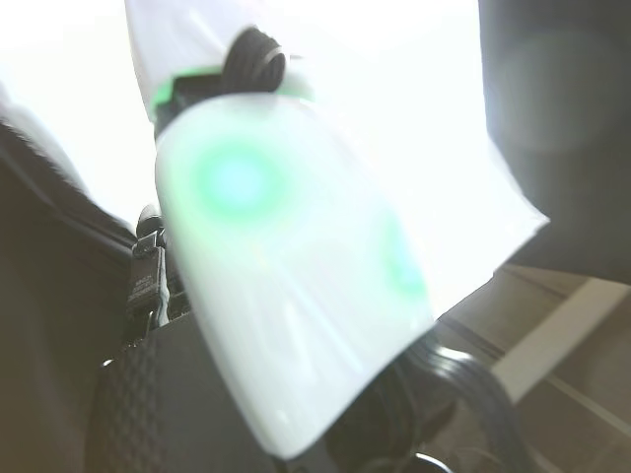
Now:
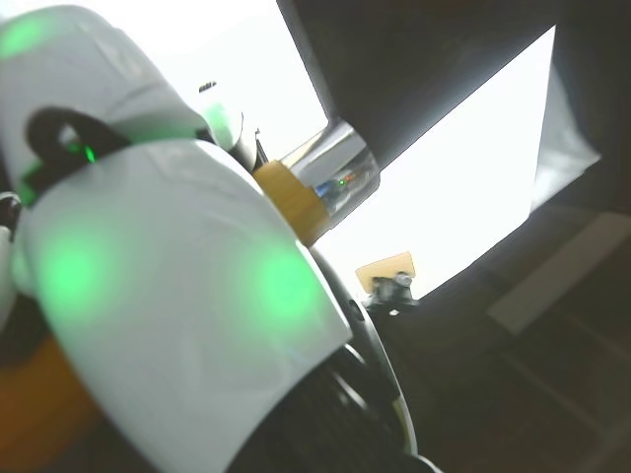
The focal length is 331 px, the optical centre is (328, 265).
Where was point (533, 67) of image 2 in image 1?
[477, 141]
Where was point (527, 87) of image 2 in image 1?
[475, 156]
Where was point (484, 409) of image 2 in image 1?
out of view
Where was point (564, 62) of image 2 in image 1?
[506, 140]
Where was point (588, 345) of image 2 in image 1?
[591, 425]
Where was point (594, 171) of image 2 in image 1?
[551, 235]
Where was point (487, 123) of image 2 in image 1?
[441, 184]
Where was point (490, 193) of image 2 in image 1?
[452, 249]
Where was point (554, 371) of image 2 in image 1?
[557, 453]
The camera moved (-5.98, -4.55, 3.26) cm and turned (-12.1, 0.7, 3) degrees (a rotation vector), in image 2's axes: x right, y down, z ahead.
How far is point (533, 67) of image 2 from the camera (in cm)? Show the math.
In image 1: (477, 141)
Lens distortion: too large to triangulate
Depth by eye ≈ 43.0 cm
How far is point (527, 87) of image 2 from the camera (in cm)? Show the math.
In image 1: (475, 156)
Lens distortion: too large to triangulate
Depth by eye ≈ 44.6 cm
